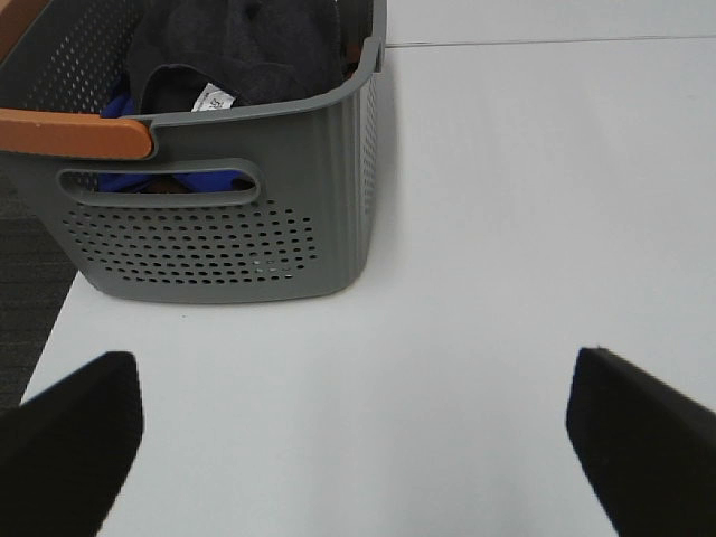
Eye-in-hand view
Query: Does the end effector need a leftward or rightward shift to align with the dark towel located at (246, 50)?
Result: My answer: left.
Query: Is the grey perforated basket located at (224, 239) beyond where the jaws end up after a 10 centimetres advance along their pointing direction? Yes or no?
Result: yes
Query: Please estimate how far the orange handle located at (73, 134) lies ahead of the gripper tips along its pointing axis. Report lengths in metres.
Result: 0.199 metres forward.
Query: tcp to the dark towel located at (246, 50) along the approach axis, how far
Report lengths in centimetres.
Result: 43.1 centimetres ahead.
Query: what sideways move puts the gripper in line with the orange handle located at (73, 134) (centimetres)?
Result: 14.8 centimetres to the left, more or less.
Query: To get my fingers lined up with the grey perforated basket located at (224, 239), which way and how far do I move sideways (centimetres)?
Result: 8.6 centimetres to the left, roughly.
